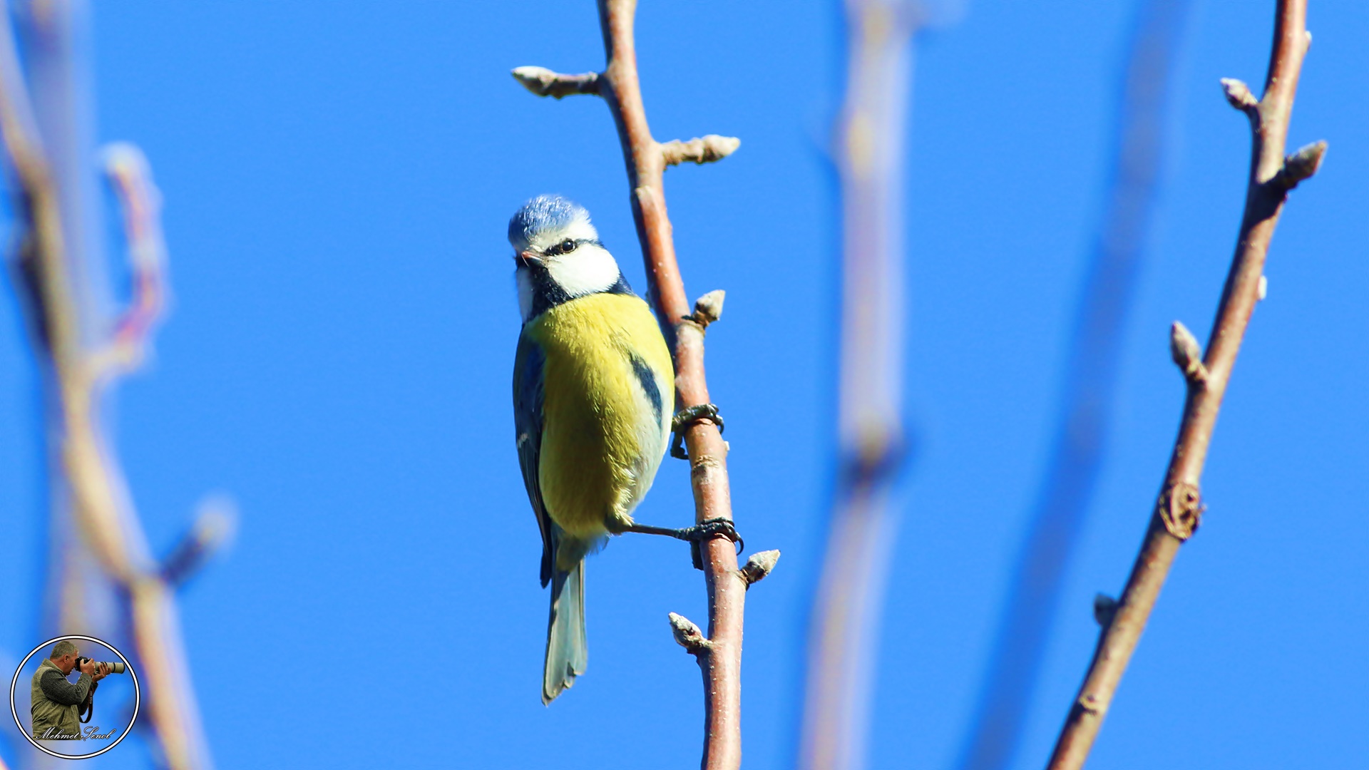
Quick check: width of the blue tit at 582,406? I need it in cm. 3.4 cm.
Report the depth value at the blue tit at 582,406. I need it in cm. 39.2 cm.
